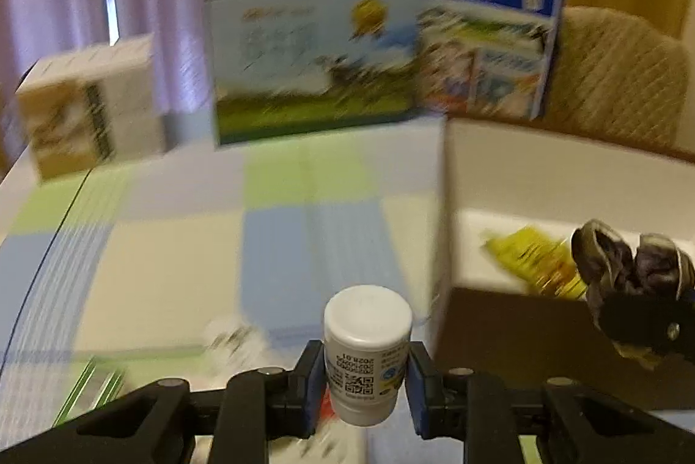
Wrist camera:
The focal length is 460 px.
To bring the white-lined cardboard box at (593, 181) to the small white bottle, is the motion to the right or to the left in the image?

left

Moving the white-lined cardboard box at (593, 181) so it sits at the small white bottle: farther from the camera, or closer to the camera?

closer

Compared to the scrunchie, is the small white bottle more to the left or to the right in this photo?

left

Going from the white-lined cardboard box at (593, 181) to the blue carton at (486, 29), what are the camera-frame left/right, up/down and forward/back distances? In m, please. Use signs: + is right and up and forward.

(-0.073, 0.234, 0.136)

To get the blue carton at (486, 29) to the small white bottle, which way does it have to go in the frame: down or up?

down

vertically in the picture, does the white-lined cardboard box at (593, 181) go down or up to reach the smaller beige box at (93, 108)?

up

Compared with the smaller beige box at (93, 108), is the blue carton at (486, 29) further right or left in the photo?

right

is the small white bottle more than 0.014 m across
(Y/N)

Y.

